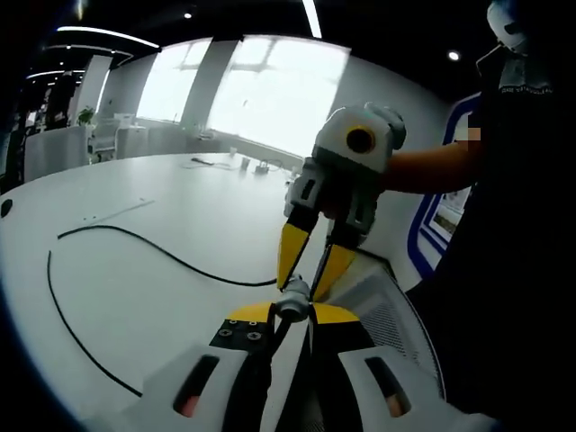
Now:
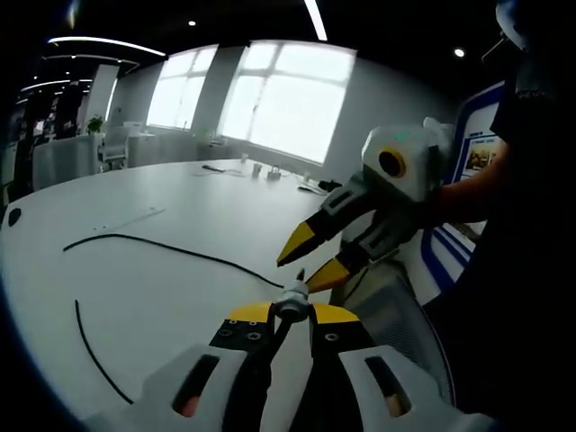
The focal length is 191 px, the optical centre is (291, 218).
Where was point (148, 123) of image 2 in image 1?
[139, 116]
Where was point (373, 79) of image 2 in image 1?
[365, 78]
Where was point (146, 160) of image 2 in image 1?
[135, 152]
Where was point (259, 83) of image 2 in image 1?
[251, 78]
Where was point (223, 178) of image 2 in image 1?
[212, 171]
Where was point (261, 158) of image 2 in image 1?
[250, 153]
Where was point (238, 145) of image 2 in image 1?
[228, 139]
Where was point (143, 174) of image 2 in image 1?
[132, 166]
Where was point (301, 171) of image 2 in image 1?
[289, 166]
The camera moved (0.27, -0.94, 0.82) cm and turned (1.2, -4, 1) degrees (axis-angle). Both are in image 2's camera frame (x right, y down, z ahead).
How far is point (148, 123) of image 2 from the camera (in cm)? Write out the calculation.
Match in image 1: (139, 116)
Lens distortion: too large to triangulate
Depth ≈ 330.8 cm
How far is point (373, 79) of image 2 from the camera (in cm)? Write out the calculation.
Match in image 1: (365, 78)
Lens distortion: too large to triangulate
Depth ≈ 181.4 cm
